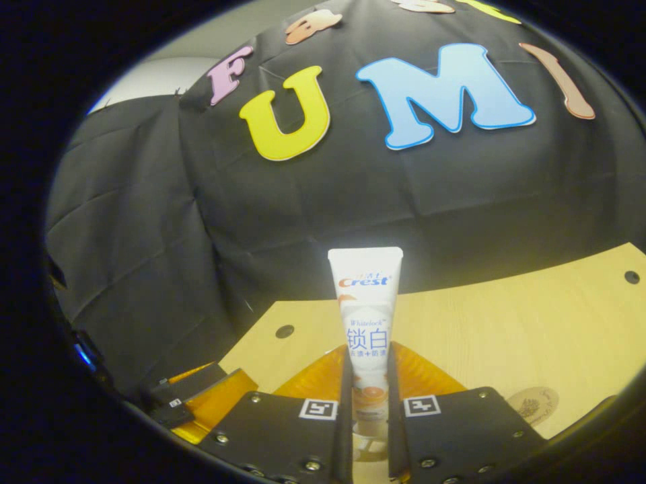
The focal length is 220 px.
Query: If you measured straight from the toothpaste at <366, 323> to the spot at pixel <463, 122> with a ruler, what would you get?
(A) 2209 mm (B) 799 mm (C) 1329 mm (D) 481 mm
Result: (D) 481 mm
Query: How much is the distance from the spot at pixel <488, 264> to the spot at pixel <303, 387>?
(A) 343 mm (B) 228 mm (C) 516 mm
Result: (C) 516 mm
Query: Depth check: which is nearer the camera, the spot at pixel <488, 264> or the toothpaste at <366, 323>?
(A) the spot at pixel <488, 264> (B) the toothpaste at <366, 323>
Result: (B) the toothpaste at <366, 323>
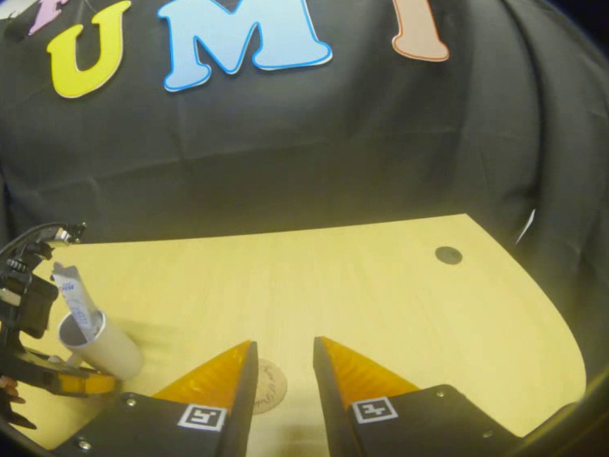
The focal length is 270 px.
Query: If you measured straight from the coaster at <269, 386> to the cup at <105, 347> with a ruler, what would you get?
(A) 369 mm (B) 191 mm (C) 99 mm (D) 712 mm
Result: (B) 191 mm
Query: How much is the distance from the spot at pixel <126, 62> to the spot at pixel <170, 229>?
(A) 346 mm (B) 235 mm (C) 510 mm
Result: (C) 510 mm
Query: Depth check: which is nearer the camera, the spot at pixel <136, 93> or the cup at <105, 347>?
(A) the cup at <105, 347> (B) the spot at pixel <136, 93>
Result: (A) the cup at <105, 347>
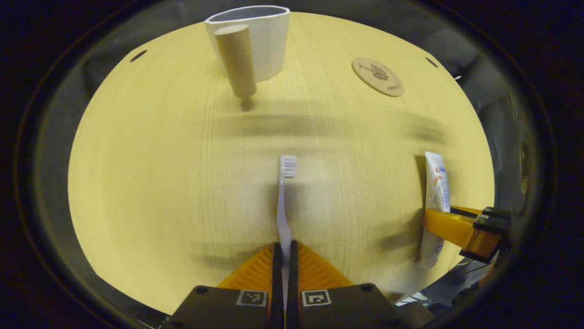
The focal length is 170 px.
Query: If you measured straight from the toothbrush at <284, 227> to the desktop at <155, 181> with a ruler, what would you get?
(A) 83 mm (B) 209 mm (C) 132 mm
Result: (C) 132 mm
Query: How much is the distance from the spot at pixel <419, 185> to the spot at pixel <203, 245>?
(A) 109 mm (B) 238 mm
Result: (B) 238 mm
Query: Depth check: which is nearer the camera, the spot at pixel <203, 245> or the spot at pixel <353, 166>?
(A) the spot at pixel <203, 245> (B) the spot at pixel <353, 166>
Result: (A) the spot at pixel <203, 245>
